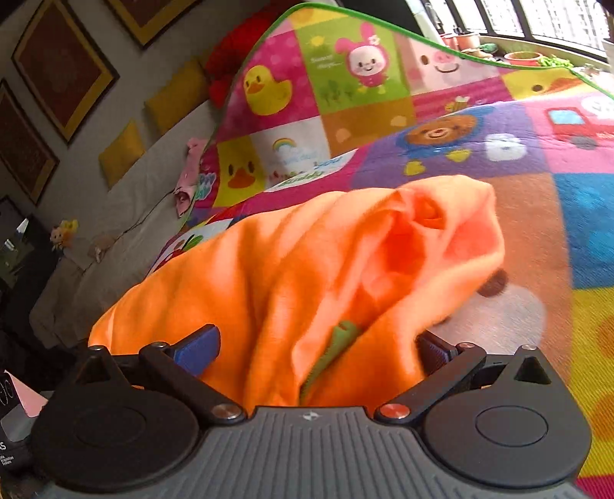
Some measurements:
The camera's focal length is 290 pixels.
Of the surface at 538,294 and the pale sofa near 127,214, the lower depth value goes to the surface at 538,294.
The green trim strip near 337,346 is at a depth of 4.3 inches.
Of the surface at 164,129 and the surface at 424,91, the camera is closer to the surface at 424,91.
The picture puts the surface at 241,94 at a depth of 22.3 inches.
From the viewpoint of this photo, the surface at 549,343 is 4.1 inches away.
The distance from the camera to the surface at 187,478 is 1.3 inches.
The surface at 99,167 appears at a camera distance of 59.0 inches.
